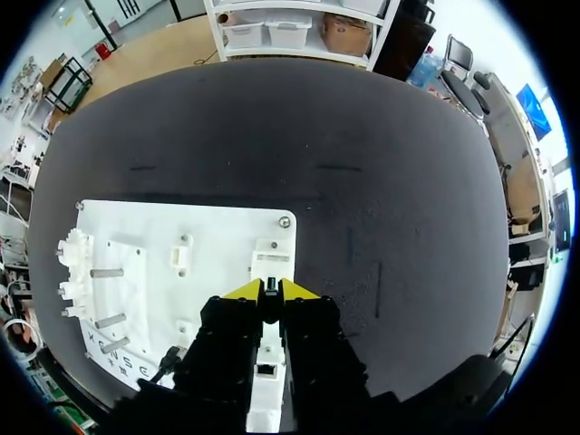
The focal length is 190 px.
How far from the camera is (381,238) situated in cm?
16.1

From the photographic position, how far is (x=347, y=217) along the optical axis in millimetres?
165

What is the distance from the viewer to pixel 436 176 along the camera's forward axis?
0.575 ft

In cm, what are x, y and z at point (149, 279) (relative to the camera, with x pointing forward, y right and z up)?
(14.3, -12.3, -6.4)

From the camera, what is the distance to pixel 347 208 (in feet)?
0.547

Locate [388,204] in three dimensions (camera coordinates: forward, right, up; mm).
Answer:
(168, 107, 7)

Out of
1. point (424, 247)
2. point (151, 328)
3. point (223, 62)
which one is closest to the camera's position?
point (151, 328)

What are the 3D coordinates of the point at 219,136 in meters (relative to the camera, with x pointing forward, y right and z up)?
(0.181, -0.062, 0.078)

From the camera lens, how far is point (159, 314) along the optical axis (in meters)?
0.136

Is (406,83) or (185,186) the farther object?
(406,83)

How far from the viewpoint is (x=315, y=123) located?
0.607 feet

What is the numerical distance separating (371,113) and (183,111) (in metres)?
0.227

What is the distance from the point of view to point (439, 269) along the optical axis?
153 millimetres

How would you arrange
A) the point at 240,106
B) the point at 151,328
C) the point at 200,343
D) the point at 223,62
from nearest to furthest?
the point at 200,343 < the point at 151,328 < the point at 240,106 < the point at 223,62

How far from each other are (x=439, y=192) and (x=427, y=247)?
0.073m

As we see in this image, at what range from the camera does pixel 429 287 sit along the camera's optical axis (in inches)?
5.88

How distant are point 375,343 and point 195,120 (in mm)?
307

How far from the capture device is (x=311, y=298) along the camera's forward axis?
0.284ft

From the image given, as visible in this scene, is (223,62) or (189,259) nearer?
(189,259)

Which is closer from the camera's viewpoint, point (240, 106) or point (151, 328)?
point (151, 328)

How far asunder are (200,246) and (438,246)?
245mm

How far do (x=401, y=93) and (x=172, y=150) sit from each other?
317 millimetres

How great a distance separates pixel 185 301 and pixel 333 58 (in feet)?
4.816
